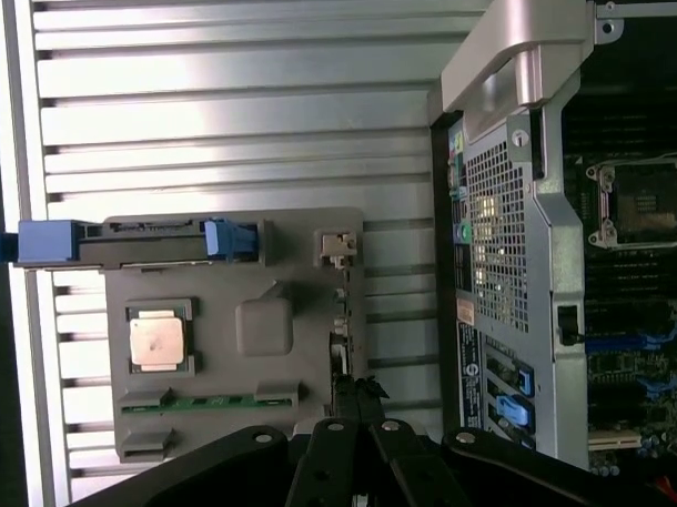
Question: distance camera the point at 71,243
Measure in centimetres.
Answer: About 21.2 cm

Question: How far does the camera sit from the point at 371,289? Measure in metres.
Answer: About 0.379 m

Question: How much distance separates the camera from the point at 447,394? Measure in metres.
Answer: About 0.370 m

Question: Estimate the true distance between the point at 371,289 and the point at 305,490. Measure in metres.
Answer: About 0.304 m

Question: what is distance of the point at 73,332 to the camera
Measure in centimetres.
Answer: About 37.2 cm

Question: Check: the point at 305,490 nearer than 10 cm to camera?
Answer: Yes

